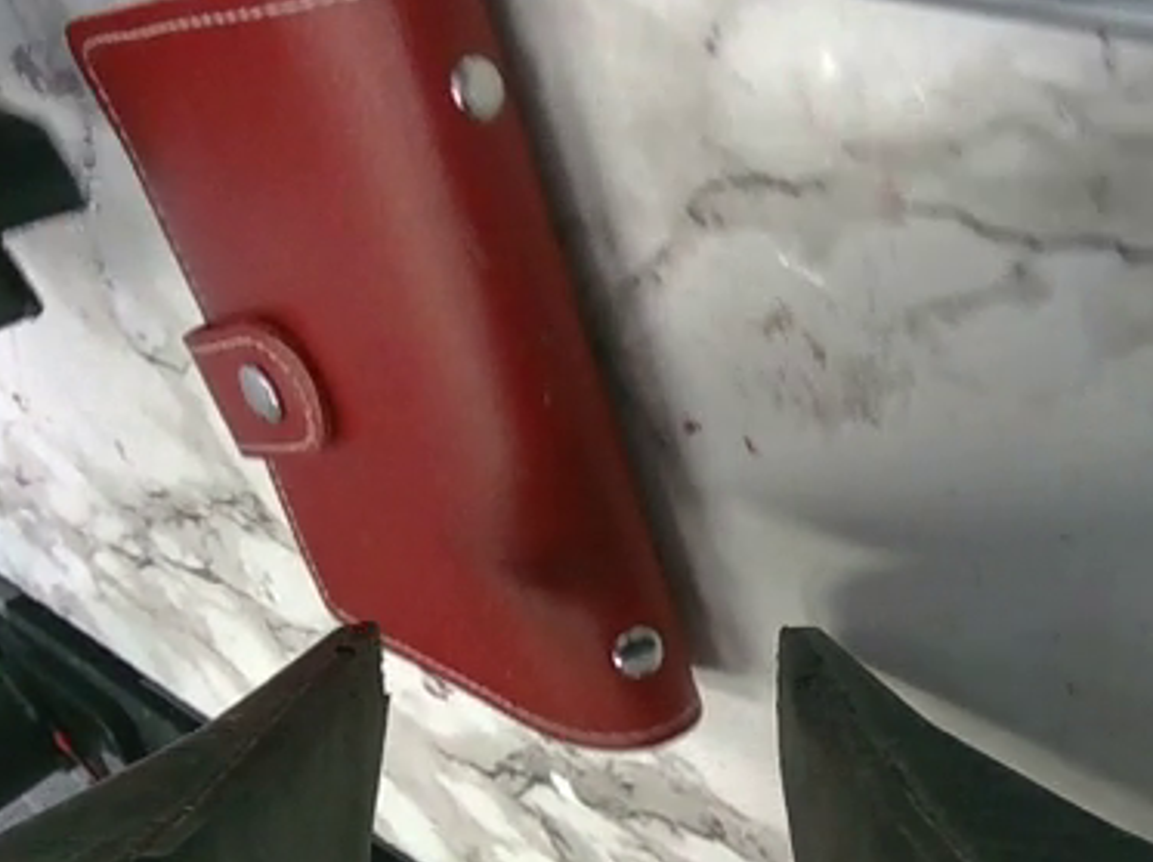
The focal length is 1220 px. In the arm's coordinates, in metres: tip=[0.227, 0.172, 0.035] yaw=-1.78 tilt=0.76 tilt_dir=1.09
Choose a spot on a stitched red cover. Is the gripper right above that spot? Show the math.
Stitched red cover: at (357, 230)
Where the gripper would land: (640, 601)
Offset right in the image ≈ -0.036 m
Offset up in the image ≈ 0.044 m
Image right, in the arm's axes = (cos(yaw), sin(yaw)) = (cos(-1.78), sin(-1.78)) = (-0.208, -0.978)
Image up, in the arm's axes = (-sin(yaw), cos(yaw)) = (0.978, -0.208)
Move = offset right * image right + offset up * image up = -0.036 * (-0.208, -0.978) + 0.044 * (0.978, -0.208) = (0.051, 0.026) m
Goal = tip + move = (0.227, 0.172) + (0.051, 0.026) = (0.278, 0.198) m
Distance to move = sqrt(0.051^2 + 0.026^2) = 0.057 m
Lined up (within 0.02 m)? 0.057 >= 0.02, so no
